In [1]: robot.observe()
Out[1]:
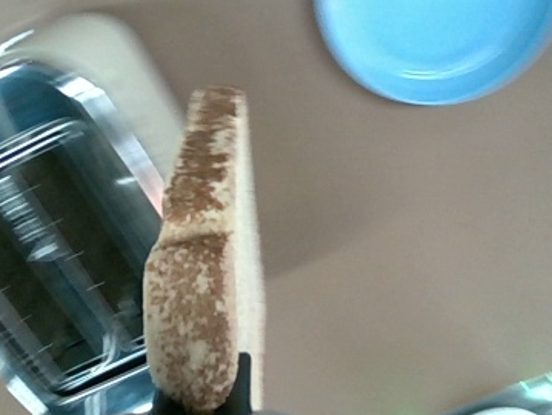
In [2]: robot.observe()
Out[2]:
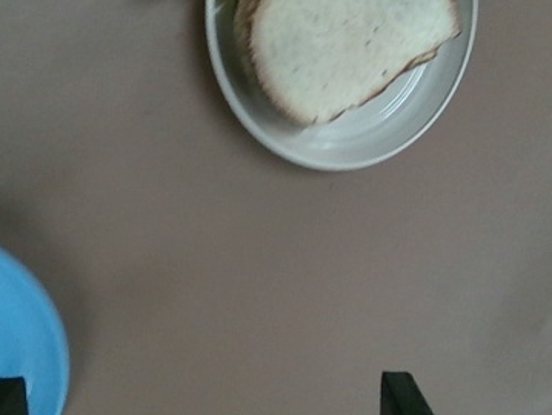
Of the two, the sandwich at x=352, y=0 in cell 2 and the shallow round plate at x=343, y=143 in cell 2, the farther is the shallow round plate.
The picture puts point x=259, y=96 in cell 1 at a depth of 50 centimeters.
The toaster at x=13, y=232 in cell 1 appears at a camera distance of 34 centimeters.
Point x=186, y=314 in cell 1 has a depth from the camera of 13 centimeters.
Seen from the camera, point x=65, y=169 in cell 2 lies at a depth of 34 centimeters.
